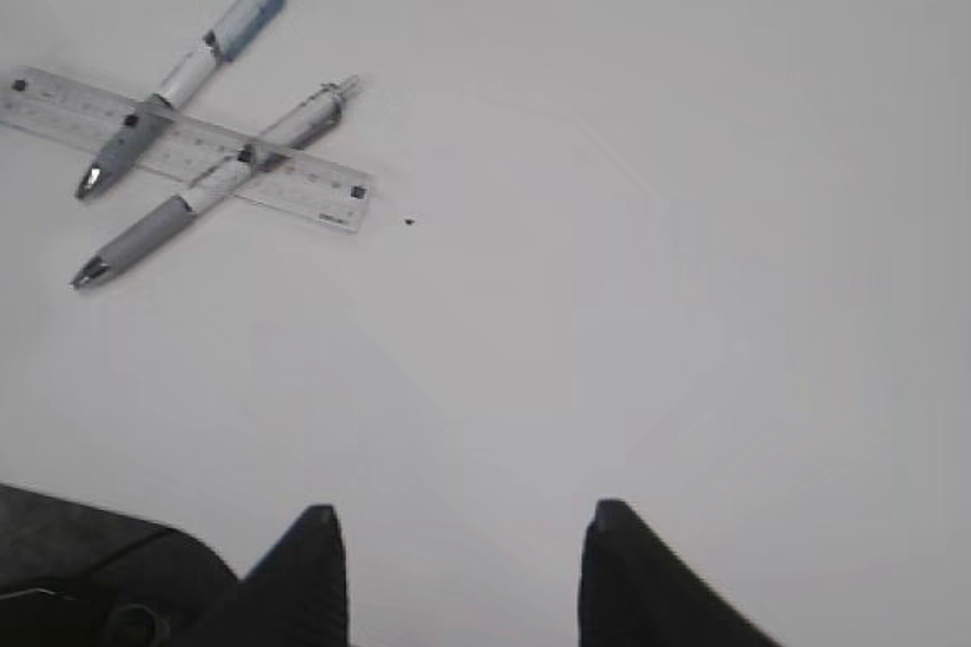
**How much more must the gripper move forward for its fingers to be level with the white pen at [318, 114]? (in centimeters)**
26.8 centimeters

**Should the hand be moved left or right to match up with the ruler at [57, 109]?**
Left

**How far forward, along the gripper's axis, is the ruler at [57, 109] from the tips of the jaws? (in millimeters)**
264 millimeters

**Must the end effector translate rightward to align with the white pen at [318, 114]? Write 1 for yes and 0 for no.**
0

